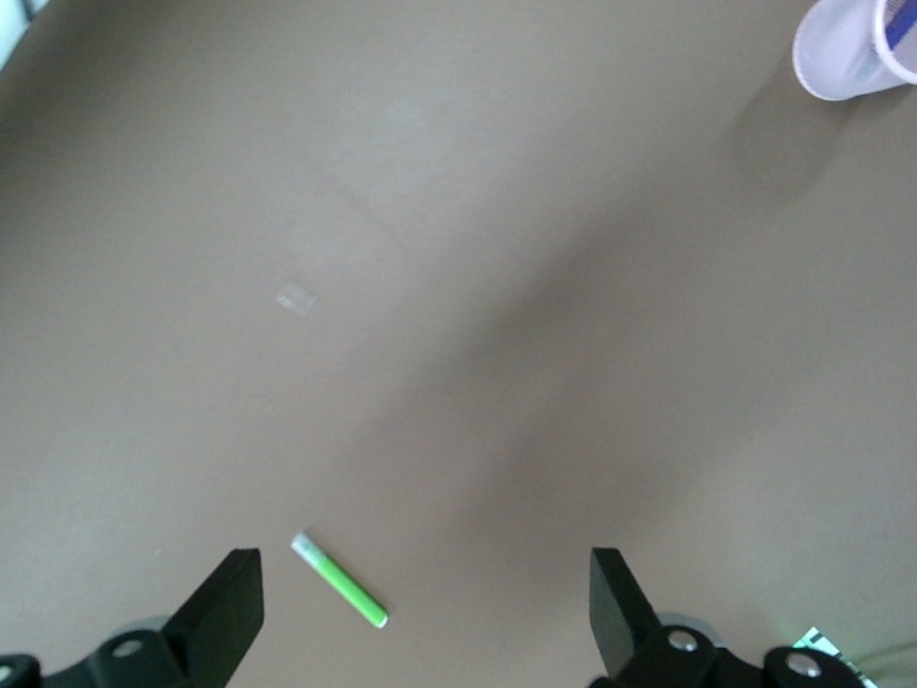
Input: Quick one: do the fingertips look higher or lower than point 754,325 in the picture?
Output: Lower
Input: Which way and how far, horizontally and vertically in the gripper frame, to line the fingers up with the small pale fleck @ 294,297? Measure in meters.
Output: Left by 0.139 m and up by 0.080 m
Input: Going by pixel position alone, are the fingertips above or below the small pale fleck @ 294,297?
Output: Below
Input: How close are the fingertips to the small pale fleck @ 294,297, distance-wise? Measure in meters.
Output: 0.369 m
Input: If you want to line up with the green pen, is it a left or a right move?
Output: Left
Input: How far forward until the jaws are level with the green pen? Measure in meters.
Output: 0.375 m
